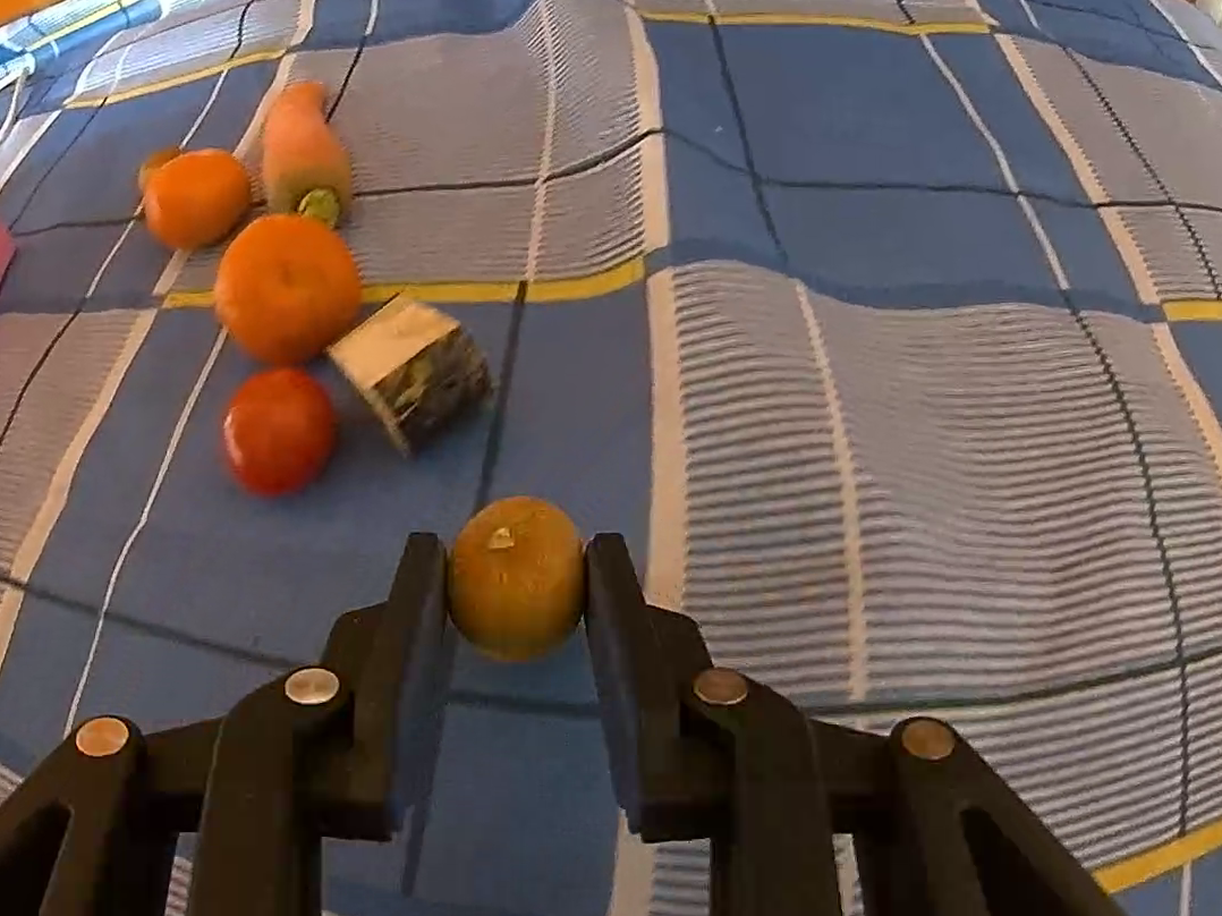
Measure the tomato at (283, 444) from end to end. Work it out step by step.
Actual size ≈ 2.9 cm
Endpoints: (266, 371), (294, 492)
Size in pixels = √((294 - 266)² + (492 - 371)²) = 124 px
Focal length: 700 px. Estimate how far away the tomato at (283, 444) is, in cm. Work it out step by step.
Distance from the camera = focal length × actual size / size in pixels = 700 × 2.9 / 124 = 16.4 cm
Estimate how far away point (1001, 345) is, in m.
0.152
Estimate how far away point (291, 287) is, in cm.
17.1
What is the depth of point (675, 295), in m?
0.167
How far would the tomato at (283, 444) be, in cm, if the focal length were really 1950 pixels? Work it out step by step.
Distance from the camera = focal length × actual size / size in pixels = 1950 × 2.9 / 124 = 45.6 cm
